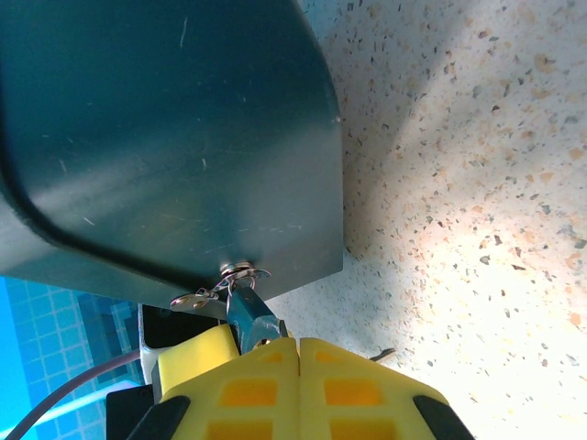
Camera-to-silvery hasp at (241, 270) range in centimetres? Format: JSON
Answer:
{"answer_cm": 12.8}
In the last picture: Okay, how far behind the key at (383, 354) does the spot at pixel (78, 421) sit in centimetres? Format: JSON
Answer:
{"answer_cm": 44.0}
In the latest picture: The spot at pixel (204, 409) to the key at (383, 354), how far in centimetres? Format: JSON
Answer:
{"answer_cm": 16.4}
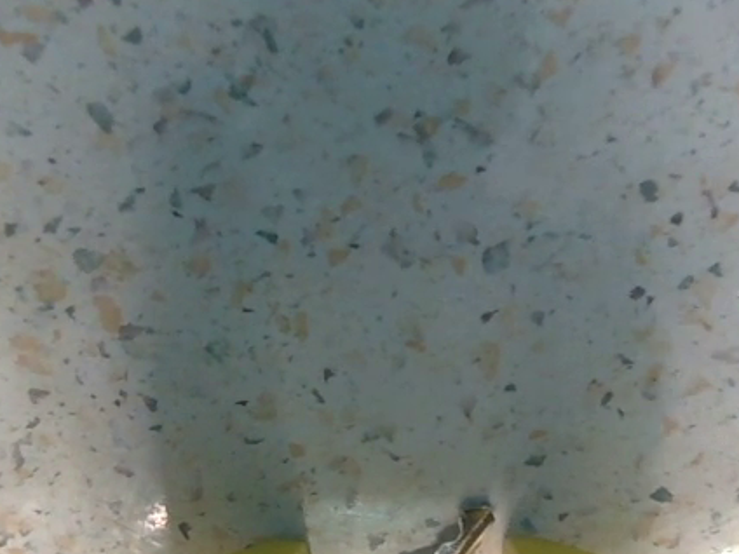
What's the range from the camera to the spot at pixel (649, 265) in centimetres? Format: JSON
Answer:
{"answer_cm": 7.7}
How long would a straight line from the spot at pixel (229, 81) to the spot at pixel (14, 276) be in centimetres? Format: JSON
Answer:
{"answer_cm": 3.3}
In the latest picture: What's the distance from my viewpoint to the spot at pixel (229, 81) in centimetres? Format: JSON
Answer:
{"answer_cm": 7.1}
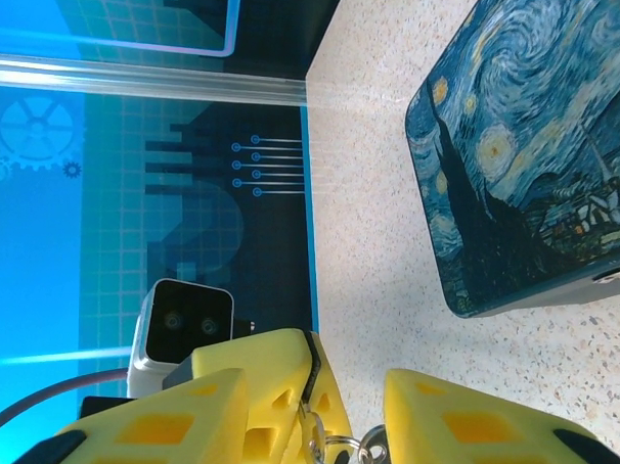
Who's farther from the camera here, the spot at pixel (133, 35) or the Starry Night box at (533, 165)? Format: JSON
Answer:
{"answer": "spot at pixel (133, 35)"}
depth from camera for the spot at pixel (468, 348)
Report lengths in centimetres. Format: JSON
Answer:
{"answer_cm": 30.2}
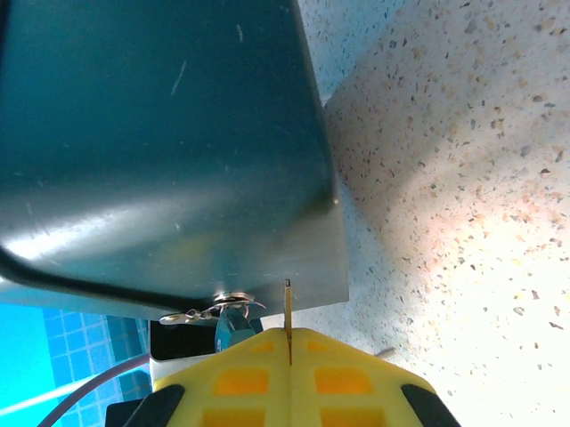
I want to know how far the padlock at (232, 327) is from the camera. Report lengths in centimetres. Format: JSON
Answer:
{"answer_cm": 12.1}
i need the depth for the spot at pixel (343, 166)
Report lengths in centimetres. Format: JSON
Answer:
{"answer_cm": 21.3}
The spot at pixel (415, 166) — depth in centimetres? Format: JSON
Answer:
{"answer_cm": 15.1}
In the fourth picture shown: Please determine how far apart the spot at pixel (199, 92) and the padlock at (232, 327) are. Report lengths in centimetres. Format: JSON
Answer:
{"answer_cm": 8.3}
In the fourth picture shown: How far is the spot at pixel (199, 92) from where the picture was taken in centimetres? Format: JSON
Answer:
{"answer_cm": 6.7}
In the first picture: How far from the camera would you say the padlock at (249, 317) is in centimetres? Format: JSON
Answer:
{"answer_cm": 12.3}
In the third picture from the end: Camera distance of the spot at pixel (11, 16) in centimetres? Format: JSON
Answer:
{"answer_cm": 7.0}
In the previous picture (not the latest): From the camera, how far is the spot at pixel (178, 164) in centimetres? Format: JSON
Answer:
{"answer_cm": 76.3}
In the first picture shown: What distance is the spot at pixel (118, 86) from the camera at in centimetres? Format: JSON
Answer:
{"answer_cm": 6.2}
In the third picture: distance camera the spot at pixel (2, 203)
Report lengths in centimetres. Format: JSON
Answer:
{"answer_cm": 67.6}
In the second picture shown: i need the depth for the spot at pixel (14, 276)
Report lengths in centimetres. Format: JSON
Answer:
{"answer_cm": 7.8}
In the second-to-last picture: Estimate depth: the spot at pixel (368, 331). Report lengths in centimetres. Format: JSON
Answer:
{"answer_cm": 48.3}
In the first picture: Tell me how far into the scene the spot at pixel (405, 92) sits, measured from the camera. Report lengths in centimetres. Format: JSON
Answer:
{"answer_cm": 13.3}
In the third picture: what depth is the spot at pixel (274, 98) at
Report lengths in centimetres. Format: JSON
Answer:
{"answer_cm": 81.1}
